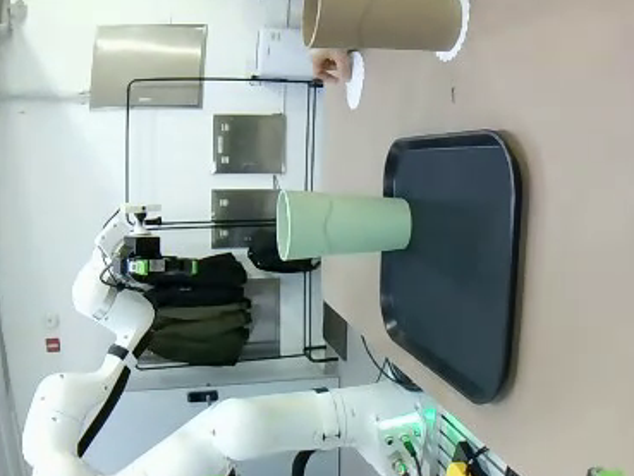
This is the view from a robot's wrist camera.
Could you check which is nearer to the camera, the point at (71, 334) or the point at (370, 61)?
It looks like the point at (370, 61) is nearer.
Which of the point at (475, 323) or the point at (110, 90) is the shorter distance from the camera?
The point at (475, 323) is closer.
How far away from the viewer does the point at (267, 339) sit?
I'd say 466 cm.
Could you estimate how much farther the point at (4, 88) is from the camera than the point at (507, 274)?
Close to 354 cm.
